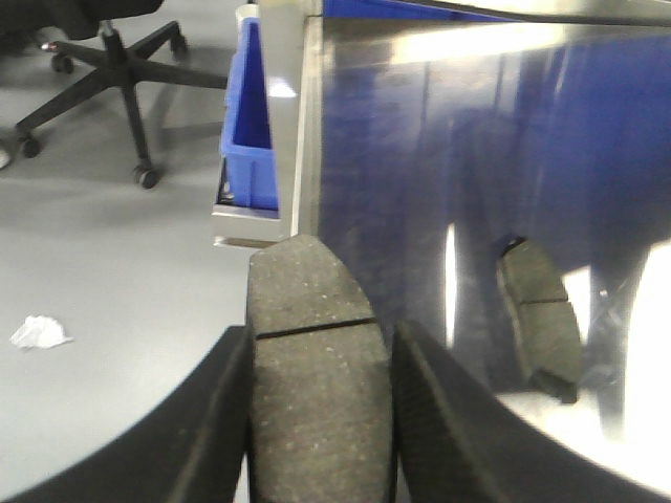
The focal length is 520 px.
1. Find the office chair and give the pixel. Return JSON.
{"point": [117, 58]}
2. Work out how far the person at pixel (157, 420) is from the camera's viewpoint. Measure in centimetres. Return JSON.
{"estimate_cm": null}
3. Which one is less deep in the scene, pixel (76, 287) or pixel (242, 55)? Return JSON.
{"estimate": "pixel (242, 55)"}
